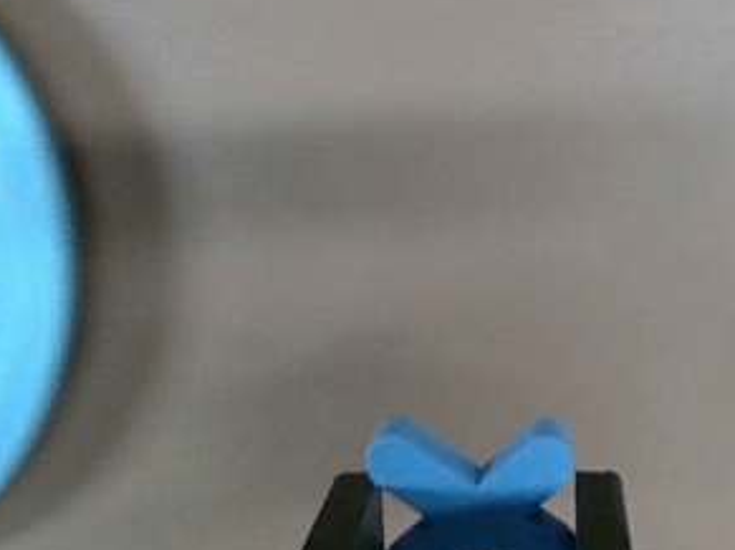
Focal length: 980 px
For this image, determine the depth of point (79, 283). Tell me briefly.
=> It's roughly 30.0 centimetres from the lens.
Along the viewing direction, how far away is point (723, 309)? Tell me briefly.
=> It's about 25.4 centimetres away.
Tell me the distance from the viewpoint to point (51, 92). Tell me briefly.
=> Approximately 29.1 centimetres.
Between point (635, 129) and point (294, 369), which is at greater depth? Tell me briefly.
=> Point (294, 369) lies farther out.
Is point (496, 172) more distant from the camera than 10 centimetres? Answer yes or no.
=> Yes
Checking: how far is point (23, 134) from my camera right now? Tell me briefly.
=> Maybe 28.4 centimetres.
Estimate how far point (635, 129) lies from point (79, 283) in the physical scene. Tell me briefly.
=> ~16.4 centimetres
